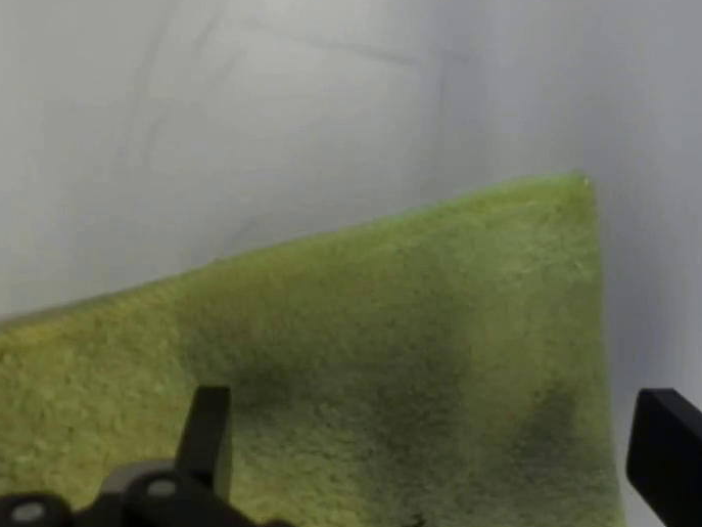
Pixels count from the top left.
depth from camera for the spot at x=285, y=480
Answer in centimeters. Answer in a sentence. Along the camera's viewing axis, the spot at x=285, y=480 is 18.1 centimeters out.
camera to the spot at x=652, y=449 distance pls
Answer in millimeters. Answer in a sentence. The camera sees the spot at x=652, y=449 at a depth of 154 millimeters.
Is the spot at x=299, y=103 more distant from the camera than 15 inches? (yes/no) no
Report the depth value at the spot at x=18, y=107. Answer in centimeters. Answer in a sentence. The distance between the lens and the spot at x=18, y=107 is 15.2 centimeters.
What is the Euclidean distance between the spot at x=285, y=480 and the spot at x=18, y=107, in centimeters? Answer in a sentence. Taking depth into account, the spot at x=285, y=480 and the spot at x=18, y=107 are 10.4 centimeters apart.
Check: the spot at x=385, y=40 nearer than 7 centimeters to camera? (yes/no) no
